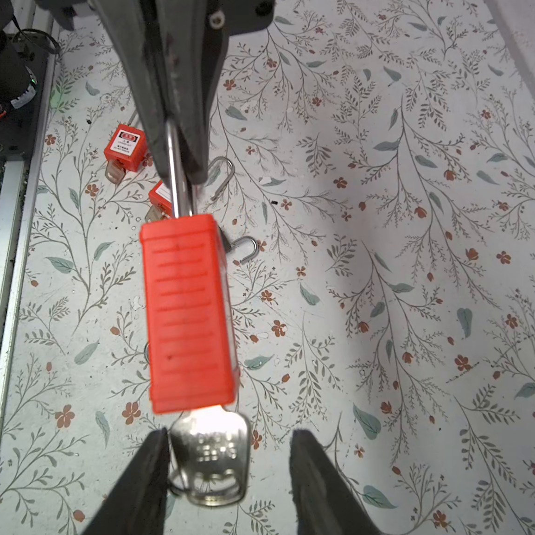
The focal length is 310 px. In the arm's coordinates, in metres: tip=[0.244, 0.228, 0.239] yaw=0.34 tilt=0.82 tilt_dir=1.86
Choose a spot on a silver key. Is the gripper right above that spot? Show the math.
Silver key: pixel (213, 452)
Going straight down, the gripper lands at: (228, 446)
Offset right in the image ≈ -0.004 m
Offset up in the image ≈ 0.000 m
Image right, in the arm's axes = (cos(yaw), sin(yaw)) = (cos(0.34), sin(0.34)) = (0.943, 0.333)
Image up, in the arm's axes = (-sin(yaw), cos(yaw)) = (-0.333, 0.943)
Move = offset right × image right + offset up × image up = -0.004 × (0.943, 0.333) + 0.000 × (-0.333, 0.943) = (-0.004, -0.001) m
New position = tip + move = (0.244, 0.228) + (-0.004, -0.001) = (0.240, 0.227) m
Distance to move = √((-0.004)² + (-0.001)²) = 0.004 m
Lined up (within 0.02 m)? 0.004 < 0.02, so yes
